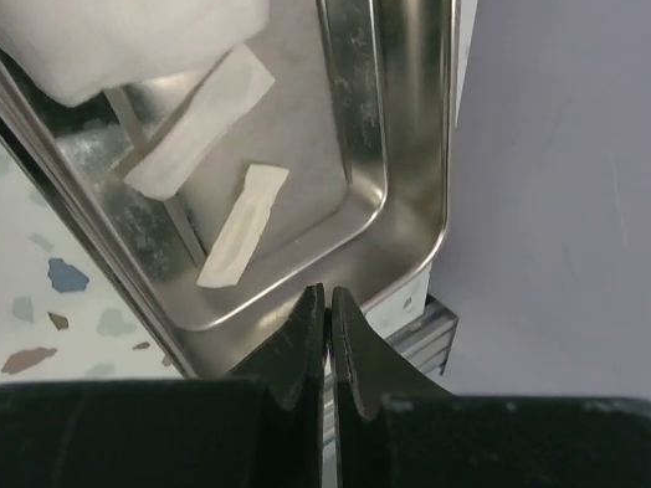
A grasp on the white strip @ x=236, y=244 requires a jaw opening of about 0.019 m.
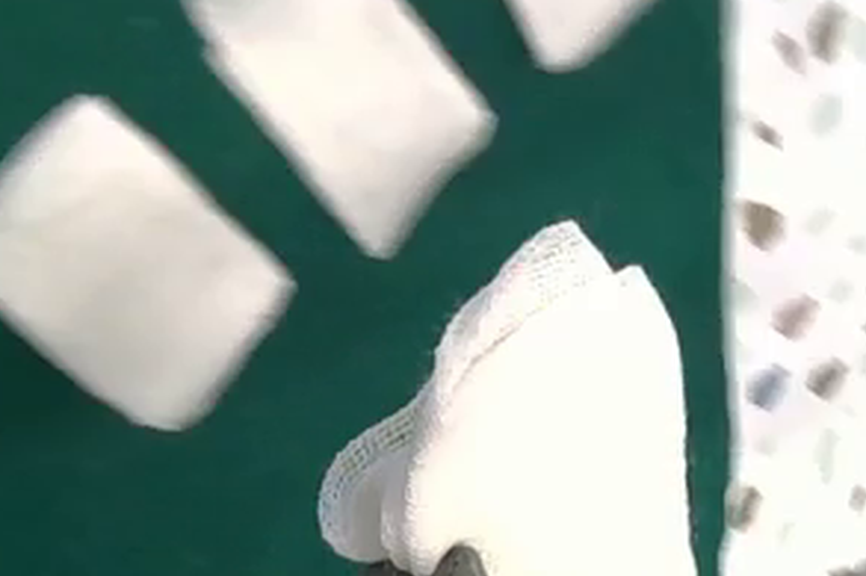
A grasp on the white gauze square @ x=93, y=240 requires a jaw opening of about 0.067 m.
